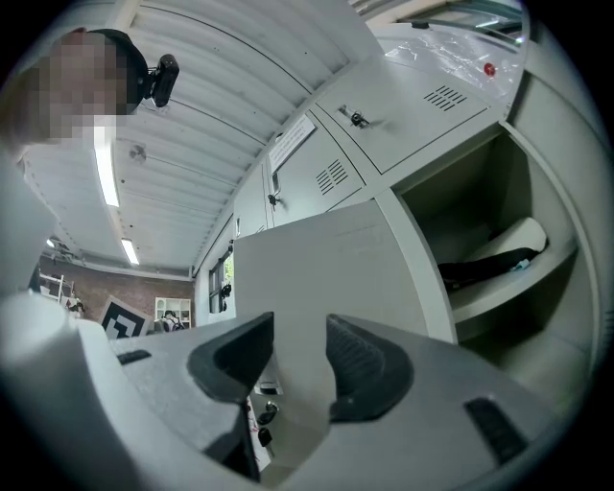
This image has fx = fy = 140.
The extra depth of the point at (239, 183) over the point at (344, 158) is 1.52 m.
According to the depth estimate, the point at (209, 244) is 2.66 m from the camera.
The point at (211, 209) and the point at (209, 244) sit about 0.88 m from each other.
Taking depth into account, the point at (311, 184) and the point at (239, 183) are 1.83 m apart.
